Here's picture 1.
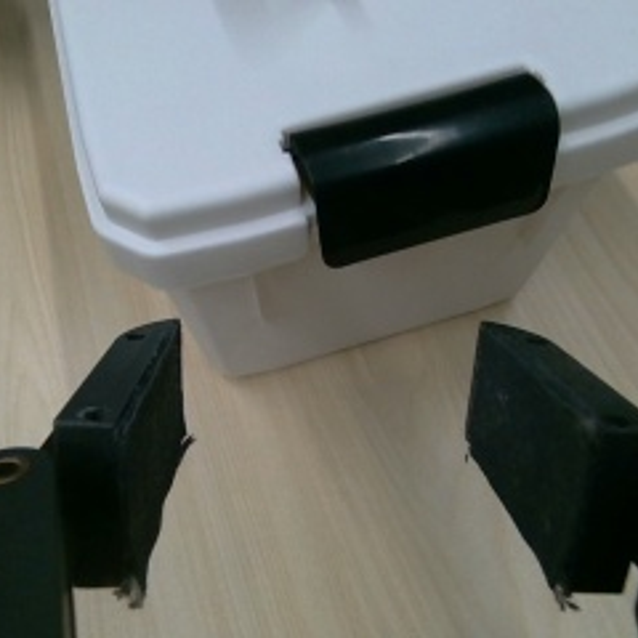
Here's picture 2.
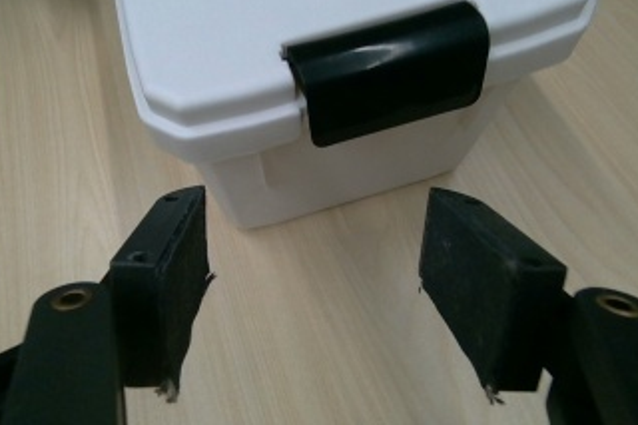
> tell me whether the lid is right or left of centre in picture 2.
left
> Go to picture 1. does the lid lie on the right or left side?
left
